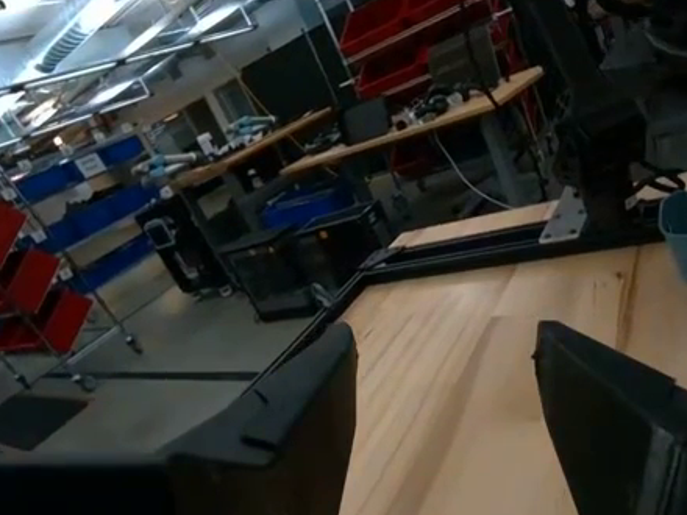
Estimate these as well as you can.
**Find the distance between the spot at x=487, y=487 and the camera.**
about 0.342 metres

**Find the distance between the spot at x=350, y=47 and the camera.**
about 3.705 metres

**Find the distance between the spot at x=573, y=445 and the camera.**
about 0.083 metres

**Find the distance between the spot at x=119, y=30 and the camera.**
about 5.298 metres

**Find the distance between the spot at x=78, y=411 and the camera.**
about 3.374 metres

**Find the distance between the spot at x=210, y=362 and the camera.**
about 3.127 metres

